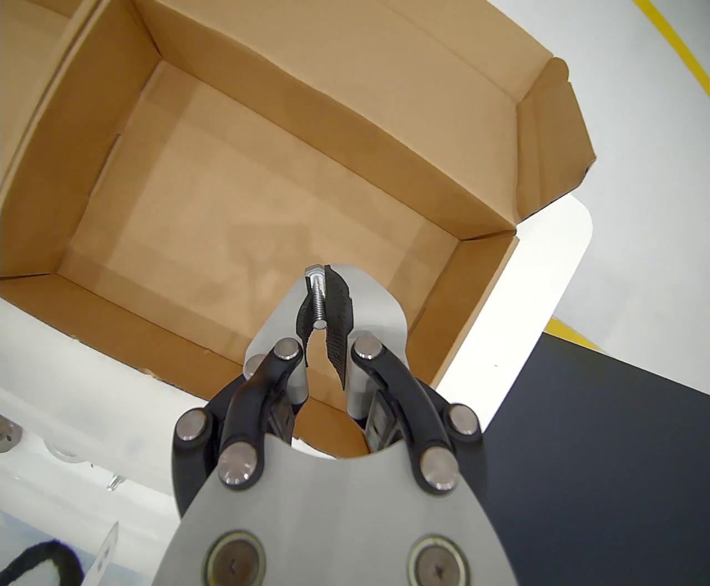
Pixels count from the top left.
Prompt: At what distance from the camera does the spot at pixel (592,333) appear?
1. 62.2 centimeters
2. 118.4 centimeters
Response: 2.

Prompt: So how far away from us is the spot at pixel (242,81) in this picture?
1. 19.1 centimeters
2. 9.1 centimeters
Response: 1.

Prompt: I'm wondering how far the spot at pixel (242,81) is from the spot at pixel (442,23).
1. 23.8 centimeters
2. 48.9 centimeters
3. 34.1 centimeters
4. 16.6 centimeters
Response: 1.

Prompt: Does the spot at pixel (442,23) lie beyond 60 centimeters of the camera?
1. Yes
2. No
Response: 2.

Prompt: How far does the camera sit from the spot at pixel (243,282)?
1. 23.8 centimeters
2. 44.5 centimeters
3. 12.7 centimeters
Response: 1.

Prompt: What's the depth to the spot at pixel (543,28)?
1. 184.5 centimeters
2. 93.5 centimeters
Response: 2.

